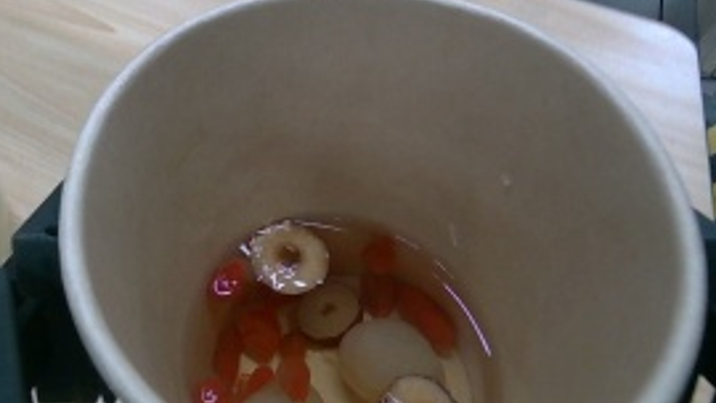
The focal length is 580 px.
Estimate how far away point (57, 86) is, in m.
0.287
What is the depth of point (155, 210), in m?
0.092
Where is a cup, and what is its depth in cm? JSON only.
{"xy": [369, 115], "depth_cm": 11.5}
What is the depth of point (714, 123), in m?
1.275
